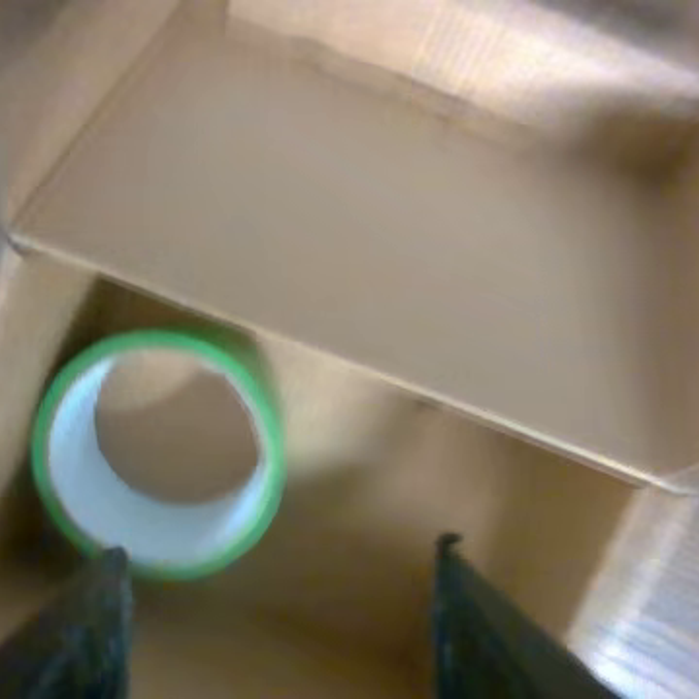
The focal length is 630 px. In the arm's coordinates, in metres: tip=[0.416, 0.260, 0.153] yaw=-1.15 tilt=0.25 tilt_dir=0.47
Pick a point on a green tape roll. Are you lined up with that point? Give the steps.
Green tape roll: at (181, 540)
Where the gripper would land: (289, 362)
Gap right in the image: about -0.041 m
Gap up in the image: about -0.063 m
Image right, in the arm's axes = (cos(yaw), sin(yaw)) = (cos(-1.15), sin(-1.15)) = (0.408, -0.913)
Image up, in the arm's axes = (-sin(yaw), cos(yaw)) = (0.913, 0.408)
Move = gap right * image right + gap up * image up = -0.041 * (0.408, -0.913) + (-0.063) * (0.913, 0.408) = (-0.074, 0.012) m
Target = tip + move = (0.416, 0.260) + (-0.074, 0.012) = (0.342, 0.272) m
Length of the move = sqrt((-0.074)^2 + 0.012^2) = 0.075 m
Lined up (within 0.02 m)? 0.075 >= 0.02, so no
